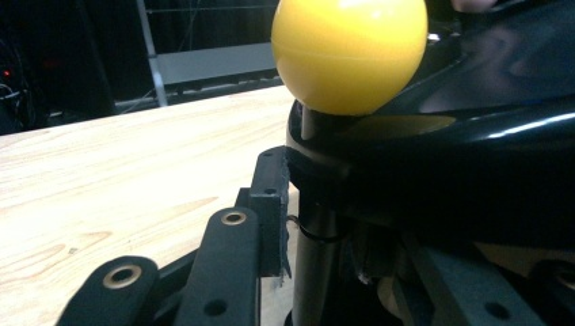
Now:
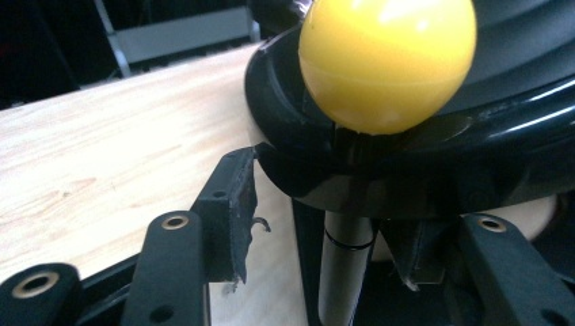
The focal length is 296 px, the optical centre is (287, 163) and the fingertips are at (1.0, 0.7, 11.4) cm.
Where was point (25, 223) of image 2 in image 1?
[14, 289]
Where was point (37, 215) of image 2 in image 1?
[31, 278]
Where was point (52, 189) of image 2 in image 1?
[58, 241]
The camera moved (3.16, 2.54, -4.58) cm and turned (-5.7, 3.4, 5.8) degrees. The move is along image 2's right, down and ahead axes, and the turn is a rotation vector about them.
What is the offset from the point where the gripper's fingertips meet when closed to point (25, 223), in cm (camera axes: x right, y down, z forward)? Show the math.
In image 1: (14, 289)
Lens distortion: small
With the camera's turn undone = (14, 289) rotated by (5.7, -3.4, -5.8) degrees = (6, 289)
Disparity in y = 289 - 223 = 66 px
Pixels from centre = 289 - 163 = 126 px
Depth = (focal length * move down - pixels from centre * move ahead) / disparity = (296 * 2.54 - 126 * (-4.58)) / 66 = (751.84 - (-577.08)) / 66 = 1328.92 / 66 = 20.1 cm
Right of the camera: about -18.1 cm
Down from the camera: about 4.1 cm
Offset = (right, down, depth) - fingertips = (-18.1, 4.1, 20.1) - (1.0, 0.7, 11.4) = (-19.1, 3.4, 8.7) cm
If I closed now, would that point be between the fingertips? no
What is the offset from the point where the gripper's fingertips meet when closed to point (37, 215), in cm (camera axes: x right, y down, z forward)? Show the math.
In image 1: (31, 278)
Lens distortion: small
With the camera's turn undone = (31, 278) rotated by (5.7, -3.4, -5.8) degrees = (21, 277)
Disparity in y = 277 - 215 = 62 px
Pixels from centre = 277 - 163 = 114 px
Depth = (focal length * move down - pixels from centre * move ahead) / disparity = (296 * 2.54 - 114 * (-4.58)) / 62 = (751.84 - (-522.12)) / 62 = 1273.96 / 62 = 20.5 cm
Right of the camera: about -17.6 cm
Down from the camera: about 3.6 cm
Offset = (right, down, depth) - fingertips = (-17.6, 3.6, 20.5) - (1.0, 0.7, 11.4) = (-18.6, 2.9, 9.1) cm
If I closed now, would that point be between the fingertips? no
